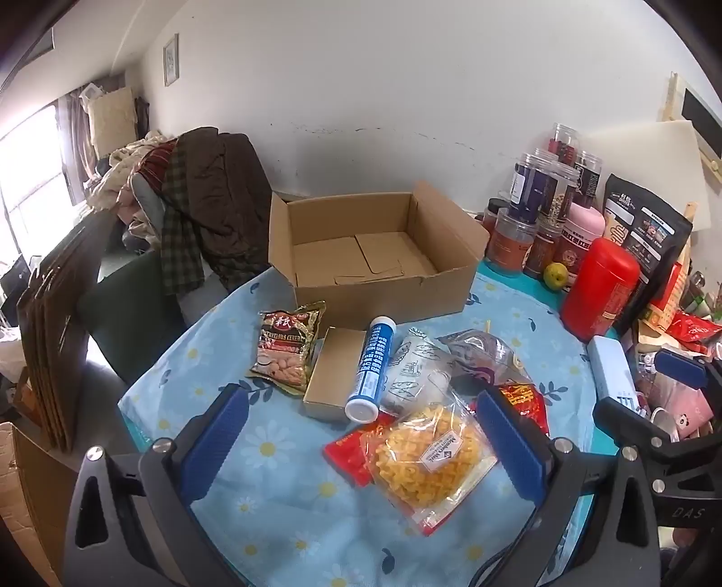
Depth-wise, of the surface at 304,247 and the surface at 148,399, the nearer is the surface at 148,399.
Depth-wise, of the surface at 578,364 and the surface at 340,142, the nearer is the surface at 578,364.
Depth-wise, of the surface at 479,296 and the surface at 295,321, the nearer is the surface at 295,321.
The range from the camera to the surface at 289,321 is 0.296 metres.
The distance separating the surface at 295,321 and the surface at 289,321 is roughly 0.007 metres.
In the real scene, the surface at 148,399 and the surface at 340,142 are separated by 0.833 metres, point to point.
